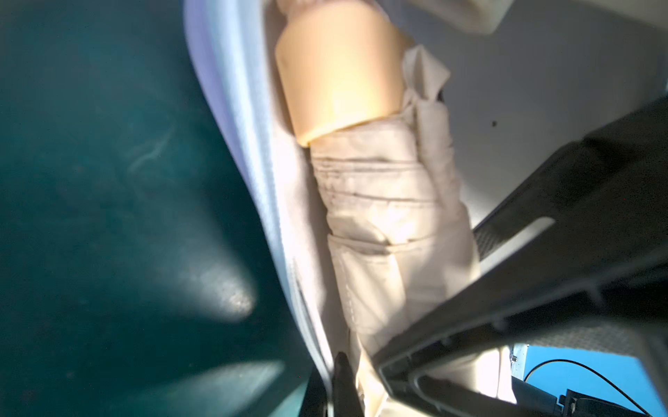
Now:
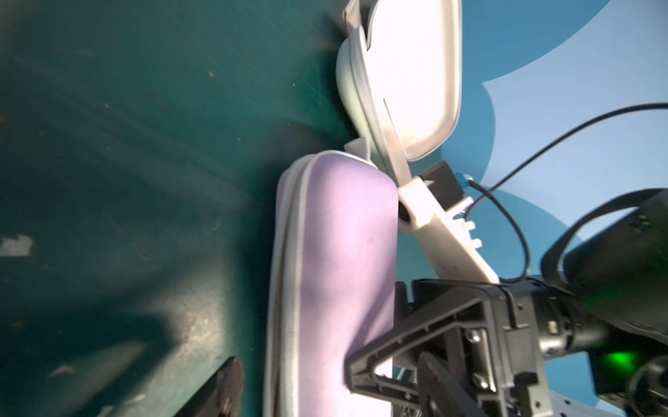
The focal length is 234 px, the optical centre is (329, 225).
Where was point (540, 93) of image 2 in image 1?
out of view
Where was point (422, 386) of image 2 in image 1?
moved
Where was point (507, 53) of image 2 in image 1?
out of view
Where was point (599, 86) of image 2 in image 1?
out of view
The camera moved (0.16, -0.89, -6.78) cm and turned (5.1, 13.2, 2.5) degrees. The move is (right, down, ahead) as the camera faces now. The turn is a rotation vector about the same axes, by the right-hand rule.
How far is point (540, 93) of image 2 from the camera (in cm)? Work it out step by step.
Match in image 1: out of view, so can't triangulate
Depth ≈ 44.8 cm
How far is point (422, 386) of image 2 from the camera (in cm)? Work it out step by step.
Match in image 1: it moved, so can't triangulate
Depth ≈ 8.5 cm
